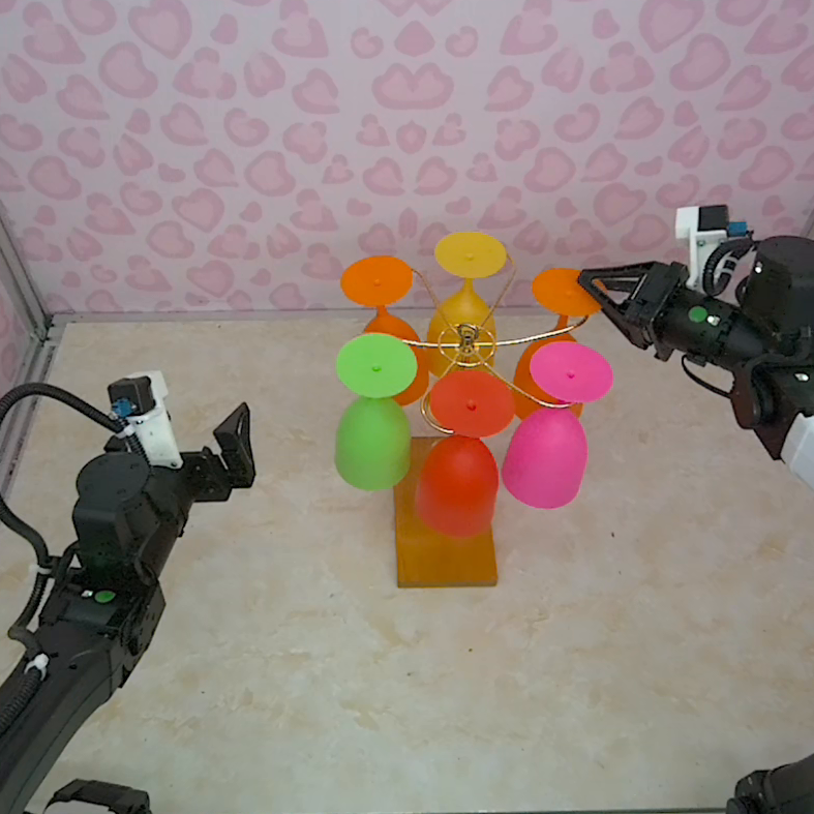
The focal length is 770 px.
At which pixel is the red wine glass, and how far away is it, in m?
(459, 472), 0.740 m
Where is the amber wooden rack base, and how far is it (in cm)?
(423, 555), 94.1 cm
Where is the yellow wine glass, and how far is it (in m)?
(462, 336), 0.755 m
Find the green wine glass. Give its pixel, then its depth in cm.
(373, 424), 77.1 cm
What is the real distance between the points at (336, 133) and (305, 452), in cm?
43.1
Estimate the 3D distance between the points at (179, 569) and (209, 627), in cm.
8.5
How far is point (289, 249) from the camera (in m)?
1.172
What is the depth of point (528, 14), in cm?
91.7
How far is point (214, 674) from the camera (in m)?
0.876
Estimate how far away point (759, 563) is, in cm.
96.0
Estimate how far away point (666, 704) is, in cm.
85.1
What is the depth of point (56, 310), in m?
1.254
